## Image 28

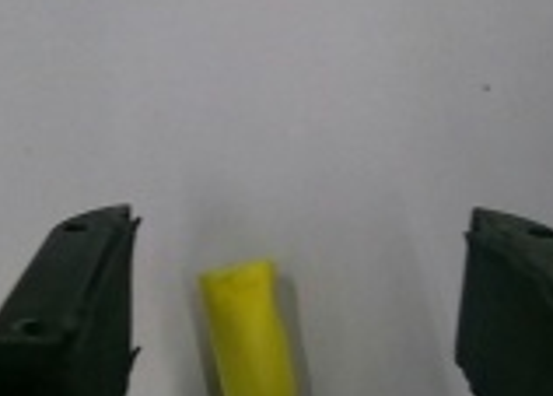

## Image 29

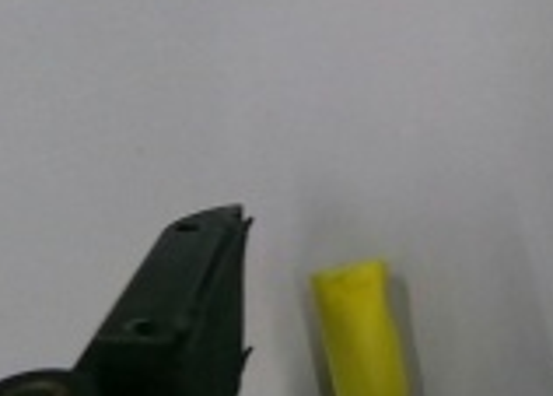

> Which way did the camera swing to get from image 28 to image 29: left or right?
Left.
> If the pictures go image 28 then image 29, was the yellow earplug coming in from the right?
No.
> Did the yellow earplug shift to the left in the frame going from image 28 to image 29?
No.
